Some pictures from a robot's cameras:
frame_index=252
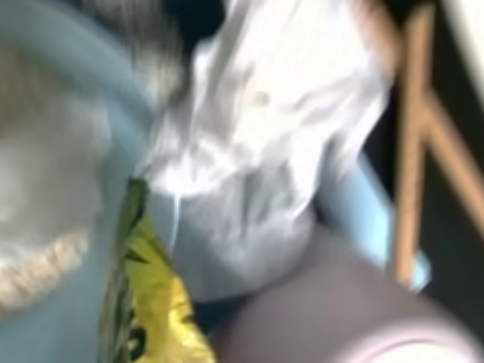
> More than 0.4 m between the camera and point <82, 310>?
no
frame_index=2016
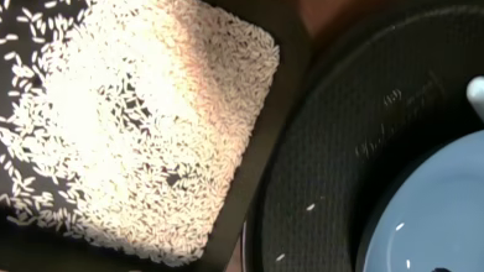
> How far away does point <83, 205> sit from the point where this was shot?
0.257 m, roughly.
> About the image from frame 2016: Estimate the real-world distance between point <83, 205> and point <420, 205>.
That's roughly 0.233 m.
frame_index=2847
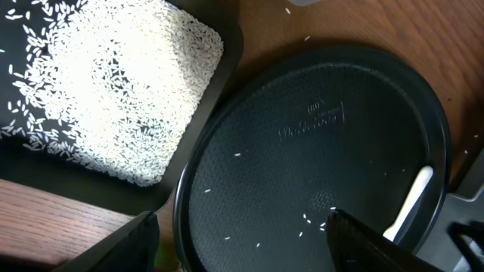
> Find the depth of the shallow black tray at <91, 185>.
Looks like 0.213 m.
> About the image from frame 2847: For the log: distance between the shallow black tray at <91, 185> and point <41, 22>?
That's roughly 0.136 m.
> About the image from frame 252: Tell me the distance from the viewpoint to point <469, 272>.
That's 0.280 m.
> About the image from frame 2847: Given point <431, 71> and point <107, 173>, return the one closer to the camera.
Closer: point <107, 173>
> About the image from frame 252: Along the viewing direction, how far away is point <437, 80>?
About 0.254 m.
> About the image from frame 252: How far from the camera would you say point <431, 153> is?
Looks like 0.257 m.
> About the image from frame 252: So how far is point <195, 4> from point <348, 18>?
Roughly 0.052 m.
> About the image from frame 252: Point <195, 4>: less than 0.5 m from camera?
yes
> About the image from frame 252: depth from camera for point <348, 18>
0.176 m.
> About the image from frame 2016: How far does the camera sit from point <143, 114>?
Estimated at 0.256 m.
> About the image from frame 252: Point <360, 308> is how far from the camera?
About 0.178 m from the camera.
